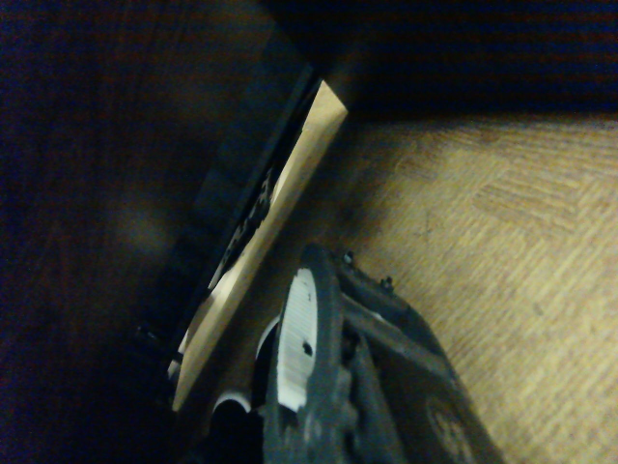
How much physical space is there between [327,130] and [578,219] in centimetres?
24.3

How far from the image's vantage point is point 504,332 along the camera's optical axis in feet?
0.248

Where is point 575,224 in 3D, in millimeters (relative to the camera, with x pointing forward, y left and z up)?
(73, -71, -4)

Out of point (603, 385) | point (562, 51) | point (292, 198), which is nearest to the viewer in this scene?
point (603, 385)

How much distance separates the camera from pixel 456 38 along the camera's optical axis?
0.101 m

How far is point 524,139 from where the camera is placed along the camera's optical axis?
0.096m

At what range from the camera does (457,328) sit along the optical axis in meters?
0.087

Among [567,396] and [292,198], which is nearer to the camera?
[567,396]

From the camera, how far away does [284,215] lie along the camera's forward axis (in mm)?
293

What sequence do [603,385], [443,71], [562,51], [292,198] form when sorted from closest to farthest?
1. [603,385]
2. [562,51]
3. [443,71]
4. [292,198]

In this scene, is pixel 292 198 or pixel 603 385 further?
pixel 292 198

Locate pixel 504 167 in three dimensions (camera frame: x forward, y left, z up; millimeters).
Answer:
(98, -71, 14)

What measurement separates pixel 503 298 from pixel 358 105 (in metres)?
0.180

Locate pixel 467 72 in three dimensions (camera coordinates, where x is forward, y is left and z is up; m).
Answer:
(0.111, -0.067, 0.052)

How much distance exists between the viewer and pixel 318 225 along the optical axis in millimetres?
209

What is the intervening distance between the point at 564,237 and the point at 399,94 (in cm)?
11.5

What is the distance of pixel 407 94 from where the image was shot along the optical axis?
156 mm

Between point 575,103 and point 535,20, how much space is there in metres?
0.029

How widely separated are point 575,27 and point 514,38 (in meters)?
0.017

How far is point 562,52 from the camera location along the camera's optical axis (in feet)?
0.255

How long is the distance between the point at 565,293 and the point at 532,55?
2.65 inches

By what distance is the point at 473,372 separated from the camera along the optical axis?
7.8 cm
